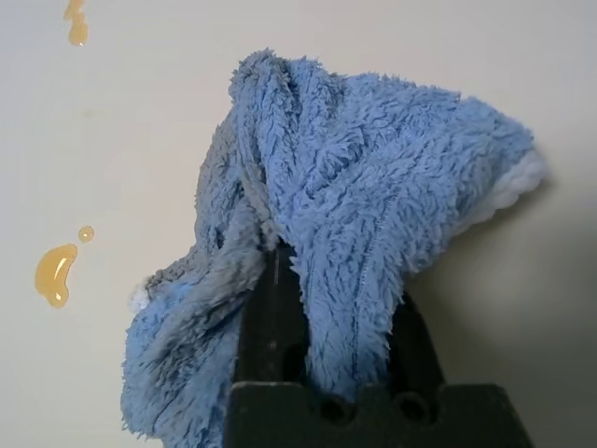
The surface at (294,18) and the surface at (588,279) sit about 14 centimetres from each other.
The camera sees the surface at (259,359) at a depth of 8 centimetres.
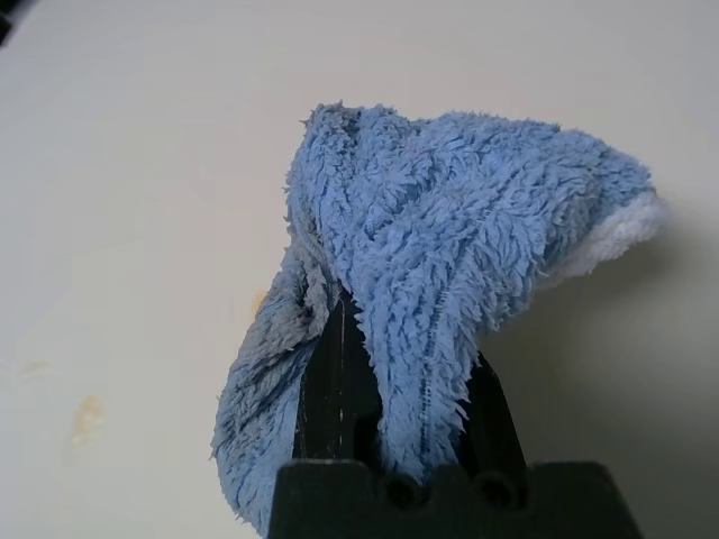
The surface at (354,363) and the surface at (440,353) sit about 2 centimetres from each other.
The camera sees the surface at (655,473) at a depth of 14 centimetres.
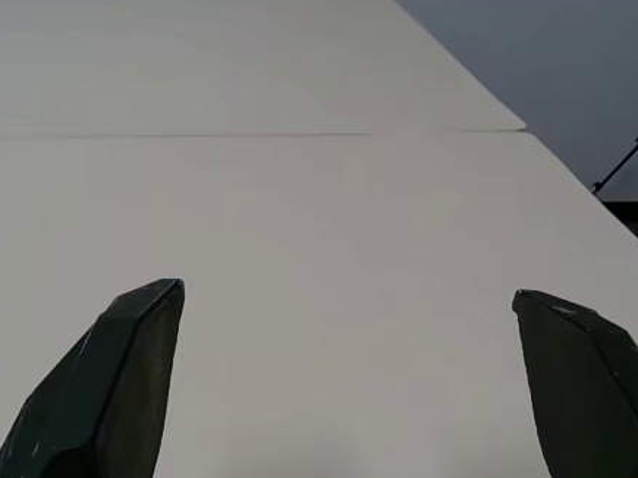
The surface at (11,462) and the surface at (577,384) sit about 8 centimetres from each other.
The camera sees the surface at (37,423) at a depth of 7 centimetres.
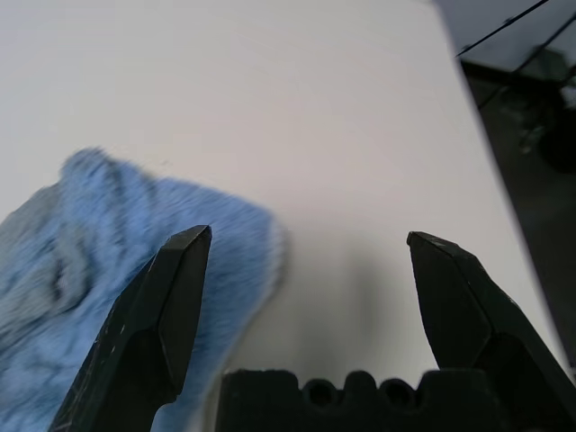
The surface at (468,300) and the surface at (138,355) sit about 8 centimetres from each other.
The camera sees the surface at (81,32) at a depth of 25 centimetres.
